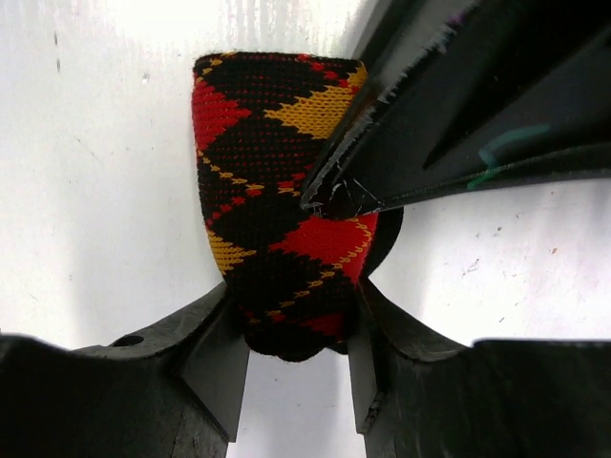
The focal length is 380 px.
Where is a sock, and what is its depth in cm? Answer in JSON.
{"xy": [268, 109], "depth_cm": 9.1}
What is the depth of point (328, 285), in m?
0.108
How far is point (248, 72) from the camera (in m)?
0.091
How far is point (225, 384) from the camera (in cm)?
9.5
